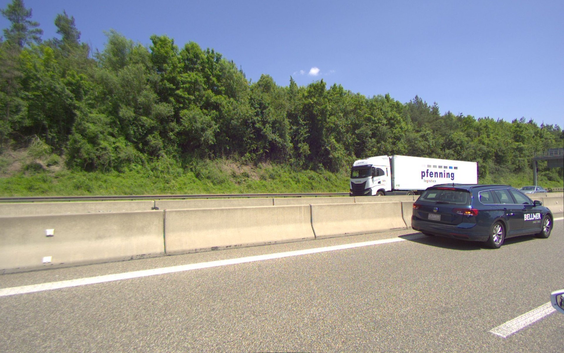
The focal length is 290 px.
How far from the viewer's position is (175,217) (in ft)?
19.0

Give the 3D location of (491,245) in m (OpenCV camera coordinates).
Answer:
(4.72, 1.46, 6.59)

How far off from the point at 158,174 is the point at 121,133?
599cm

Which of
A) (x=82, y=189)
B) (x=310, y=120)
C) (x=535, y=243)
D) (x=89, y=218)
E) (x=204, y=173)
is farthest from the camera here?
(x=310, y=120)

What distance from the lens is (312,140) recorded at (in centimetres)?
4495

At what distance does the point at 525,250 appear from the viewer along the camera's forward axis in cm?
629

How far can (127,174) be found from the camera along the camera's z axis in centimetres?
2907

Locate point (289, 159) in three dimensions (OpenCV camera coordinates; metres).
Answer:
(0.71, -2.62, 41.55)

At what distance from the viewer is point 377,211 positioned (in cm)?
866

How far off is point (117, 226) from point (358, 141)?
49865mm

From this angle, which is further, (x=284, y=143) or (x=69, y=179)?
(x=284, y=143)

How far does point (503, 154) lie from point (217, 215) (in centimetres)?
8515

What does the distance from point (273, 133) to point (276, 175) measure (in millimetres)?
6297

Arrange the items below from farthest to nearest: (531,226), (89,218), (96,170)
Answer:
(96,170), (531,226), (89,218)

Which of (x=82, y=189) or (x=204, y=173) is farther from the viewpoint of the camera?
(x=204, y=173)

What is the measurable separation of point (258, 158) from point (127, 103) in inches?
676

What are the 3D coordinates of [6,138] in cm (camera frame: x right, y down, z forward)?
(-2616, -367, 2721)

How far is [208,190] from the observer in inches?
1168

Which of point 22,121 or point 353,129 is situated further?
point 353,129

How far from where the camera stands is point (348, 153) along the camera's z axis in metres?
49.2

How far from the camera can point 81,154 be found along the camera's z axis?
27.2 m

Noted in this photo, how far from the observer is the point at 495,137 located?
241ft

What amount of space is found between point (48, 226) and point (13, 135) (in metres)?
33.4
